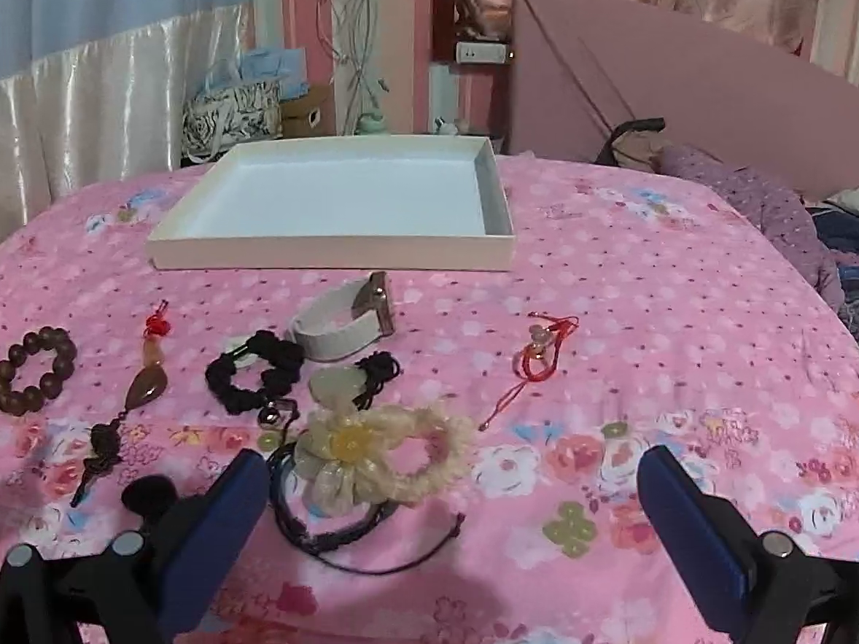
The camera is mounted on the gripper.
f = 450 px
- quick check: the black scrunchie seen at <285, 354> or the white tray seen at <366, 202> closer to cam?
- That's the black scrunchie.
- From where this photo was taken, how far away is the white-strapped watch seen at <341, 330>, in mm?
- Depth: 274 millimetres.
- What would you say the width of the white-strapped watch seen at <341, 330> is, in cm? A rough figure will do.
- About 6 centimetres across.
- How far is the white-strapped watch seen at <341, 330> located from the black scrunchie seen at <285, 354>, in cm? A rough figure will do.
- 4 centimetres
